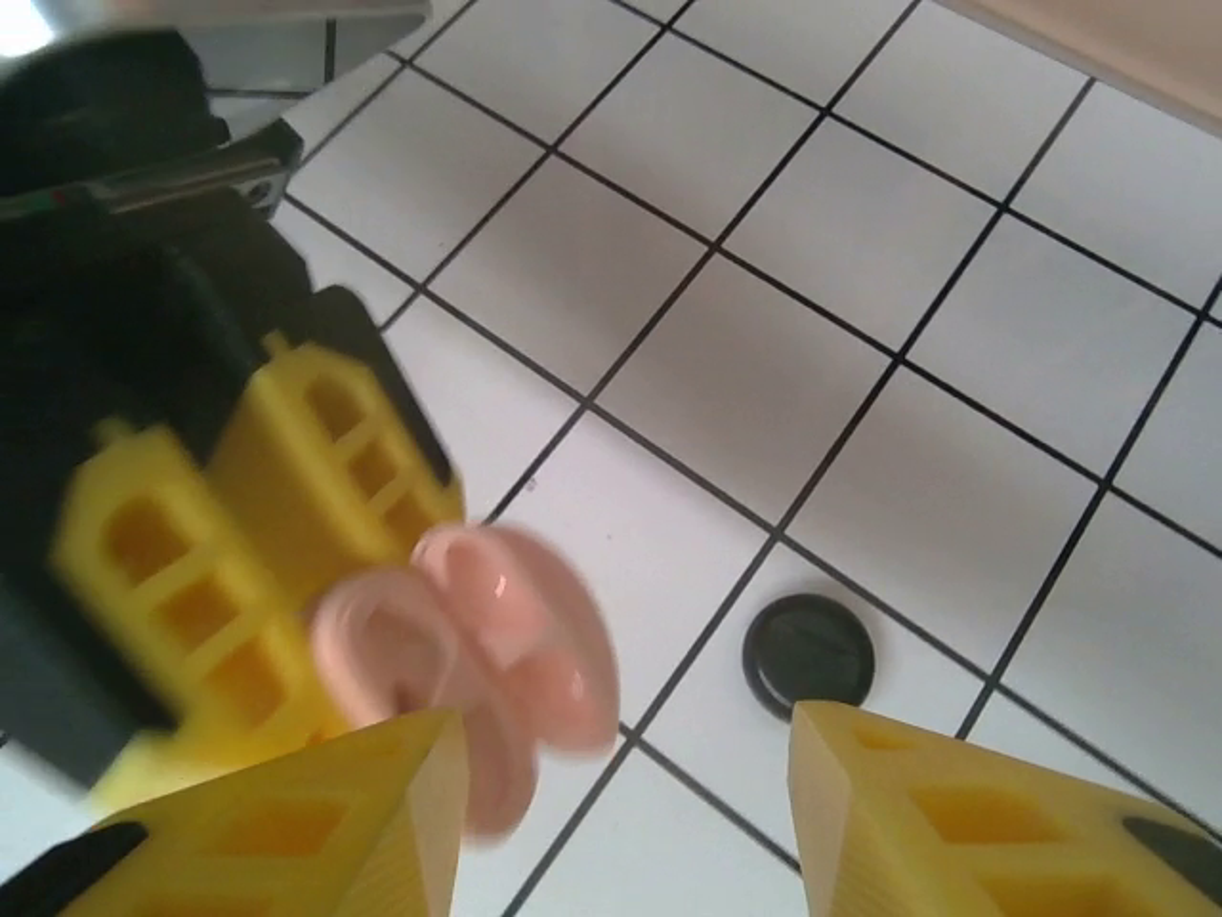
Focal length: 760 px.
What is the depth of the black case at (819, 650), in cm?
28.9
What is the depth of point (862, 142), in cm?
37.6
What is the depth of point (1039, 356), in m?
0.336
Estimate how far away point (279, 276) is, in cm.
11.7
